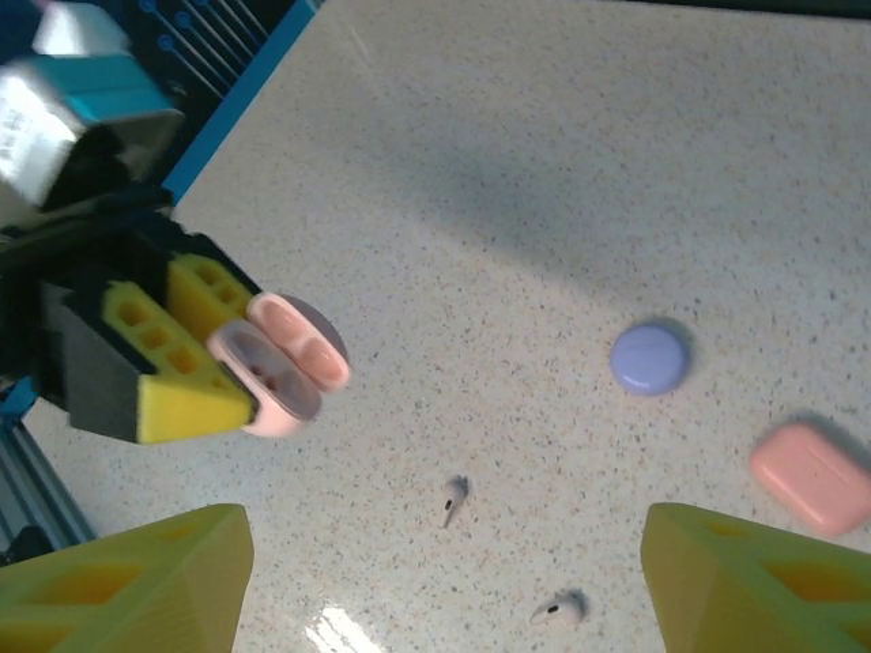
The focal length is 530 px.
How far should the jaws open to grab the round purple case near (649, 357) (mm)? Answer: 50
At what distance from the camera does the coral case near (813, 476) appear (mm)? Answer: 290
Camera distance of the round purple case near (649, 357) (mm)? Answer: 350
